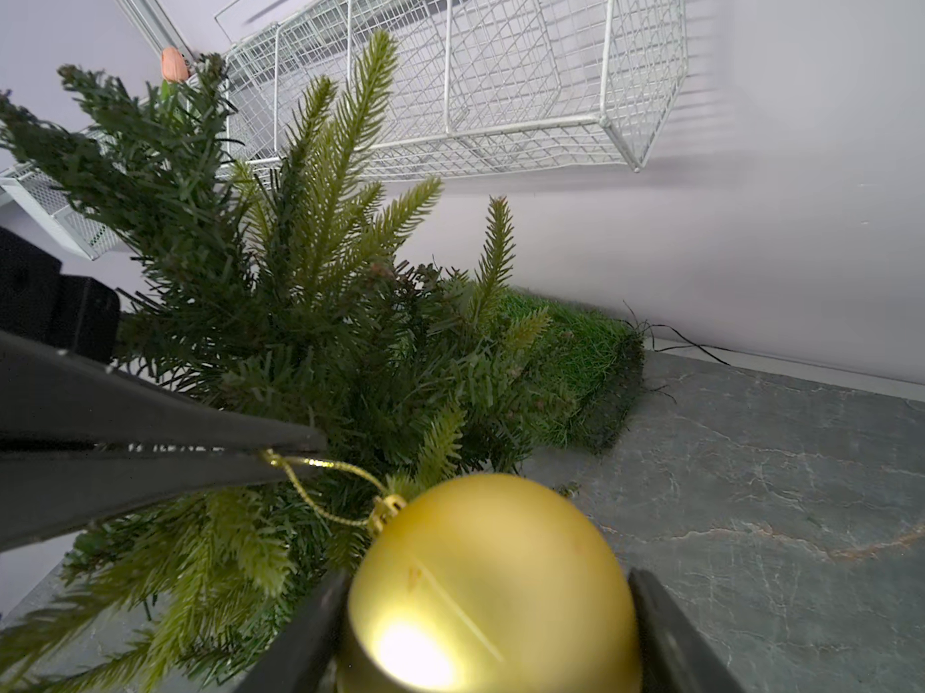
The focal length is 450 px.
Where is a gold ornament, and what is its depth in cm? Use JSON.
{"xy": [489, 643], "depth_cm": 6.8}
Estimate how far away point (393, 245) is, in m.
0.216
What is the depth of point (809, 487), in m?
0.362
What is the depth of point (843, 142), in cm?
30.6
